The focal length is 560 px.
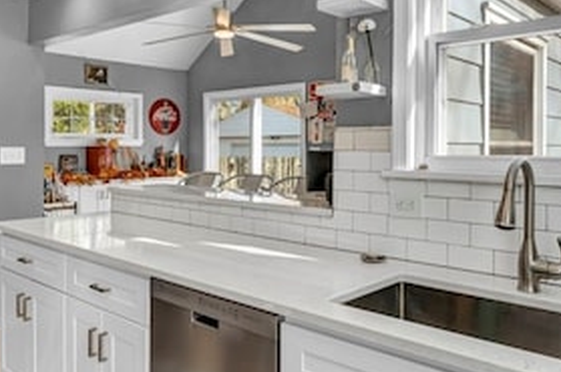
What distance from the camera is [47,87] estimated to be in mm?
4706

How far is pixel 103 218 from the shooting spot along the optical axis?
3.29m

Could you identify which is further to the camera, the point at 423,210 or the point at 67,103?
the point at 67,103

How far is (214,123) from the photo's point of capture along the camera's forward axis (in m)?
3.86

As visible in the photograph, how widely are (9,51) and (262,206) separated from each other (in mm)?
2647

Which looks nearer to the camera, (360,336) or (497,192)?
(360,336)

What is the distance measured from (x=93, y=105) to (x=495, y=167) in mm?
3931

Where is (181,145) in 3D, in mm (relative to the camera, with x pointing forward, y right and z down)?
(4635, -808, -343)

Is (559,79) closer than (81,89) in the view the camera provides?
Yes

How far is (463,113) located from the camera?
194cm

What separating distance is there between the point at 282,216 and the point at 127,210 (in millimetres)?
1226

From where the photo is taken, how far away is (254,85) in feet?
11.5

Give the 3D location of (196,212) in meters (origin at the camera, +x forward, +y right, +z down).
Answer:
(2.80, -0.41, 0.12)

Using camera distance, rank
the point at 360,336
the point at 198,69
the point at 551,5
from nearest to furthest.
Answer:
the point at 360,336, the point at 551,5, the point at 198,69

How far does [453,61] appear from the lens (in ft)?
6.33

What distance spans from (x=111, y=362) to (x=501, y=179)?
1.51 metres

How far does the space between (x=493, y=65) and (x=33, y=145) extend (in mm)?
3441

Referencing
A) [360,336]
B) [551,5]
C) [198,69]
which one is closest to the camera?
[360,336]

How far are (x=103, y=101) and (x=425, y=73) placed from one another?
363 centimetres

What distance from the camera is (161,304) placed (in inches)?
72.8

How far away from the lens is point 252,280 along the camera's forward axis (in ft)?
5.64

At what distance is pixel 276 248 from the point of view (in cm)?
226

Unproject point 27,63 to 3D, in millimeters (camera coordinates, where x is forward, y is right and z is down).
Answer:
(4096, -1841, -904)
